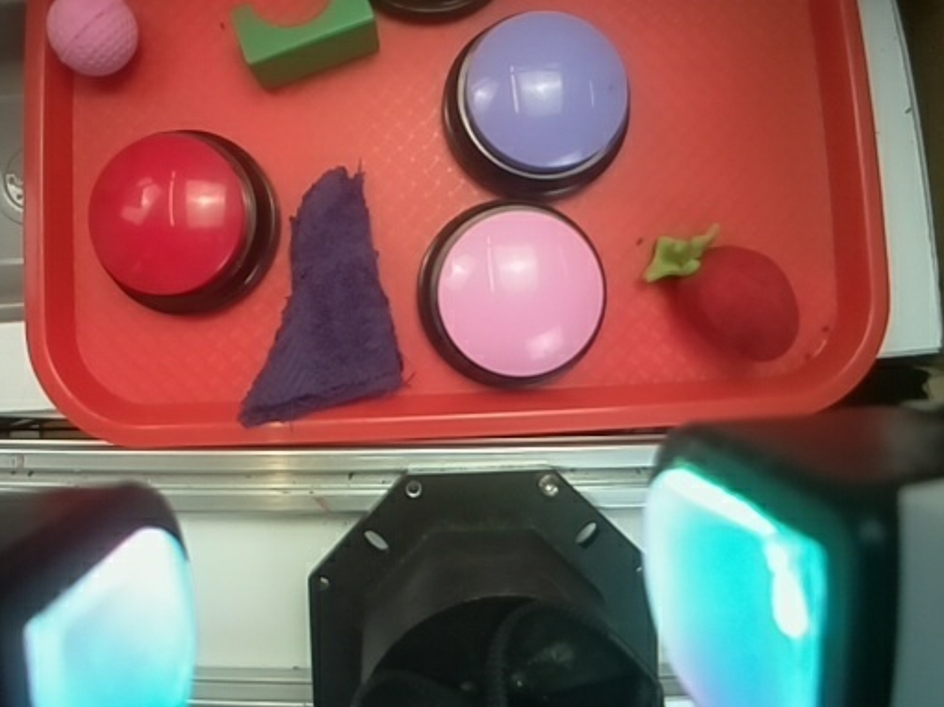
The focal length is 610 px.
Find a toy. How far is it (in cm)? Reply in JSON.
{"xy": [739, 301], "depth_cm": 25.9}
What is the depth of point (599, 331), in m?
0.293
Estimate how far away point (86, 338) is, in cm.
30.2
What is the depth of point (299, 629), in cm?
29.3
